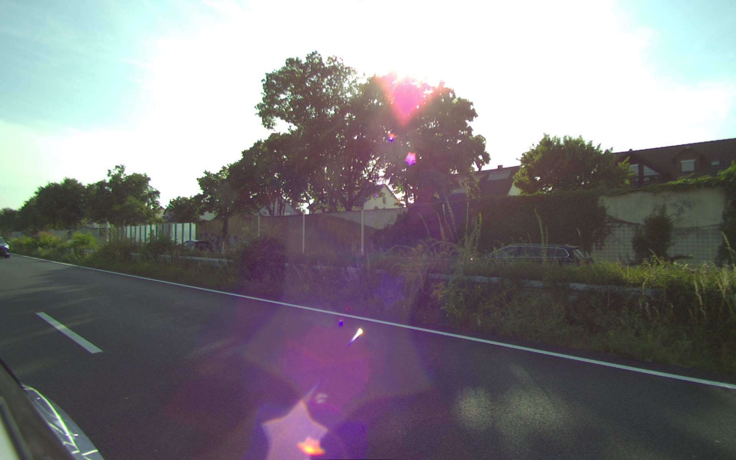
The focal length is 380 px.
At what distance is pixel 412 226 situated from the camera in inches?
879

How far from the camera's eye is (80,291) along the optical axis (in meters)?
10.8

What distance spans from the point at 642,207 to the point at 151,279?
62.2ft

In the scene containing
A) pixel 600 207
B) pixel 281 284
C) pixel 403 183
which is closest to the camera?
pixel 281 284

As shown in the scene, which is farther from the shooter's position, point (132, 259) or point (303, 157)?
point (303, 157)

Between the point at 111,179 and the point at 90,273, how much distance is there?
7039 cm

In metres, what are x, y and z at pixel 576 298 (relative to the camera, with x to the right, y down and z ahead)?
(3.26, 1.03, 5.82)

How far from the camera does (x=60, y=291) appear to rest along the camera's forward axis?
1105cm

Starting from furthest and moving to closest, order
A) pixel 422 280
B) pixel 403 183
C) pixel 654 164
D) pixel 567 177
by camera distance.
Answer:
1. pixel 654 164
2. pixel 403 183
3. pixel 567 177
4. pixel 422 280

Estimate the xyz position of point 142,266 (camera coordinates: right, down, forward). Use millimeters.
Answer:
(-8682, 1459, 15074)

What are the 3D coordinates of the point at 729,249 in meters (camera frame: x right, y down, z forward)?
(13.00, 0.73, 13.55)

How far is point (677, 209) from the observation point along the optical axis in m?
14.5

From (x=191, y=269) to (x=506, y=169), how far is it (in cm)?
3925

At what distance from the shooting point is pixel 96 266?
18.6m

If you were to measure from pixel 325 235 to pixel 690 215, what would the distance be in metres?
19.9

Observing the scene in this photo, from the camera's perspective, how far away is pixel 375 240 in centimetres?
2423

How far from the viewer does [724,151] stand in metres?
31.5

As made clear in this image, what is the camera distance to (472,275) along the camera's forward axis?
6919mm

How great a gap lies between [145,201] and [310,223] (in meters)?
60.5

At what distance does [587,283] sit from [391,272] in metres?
3.59

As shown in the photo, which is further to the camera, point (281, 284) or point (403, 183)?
point (403, 183)

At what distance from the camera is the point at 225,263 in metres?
12.5

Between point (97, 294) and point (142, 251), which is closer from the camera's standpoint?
point (97, 294)
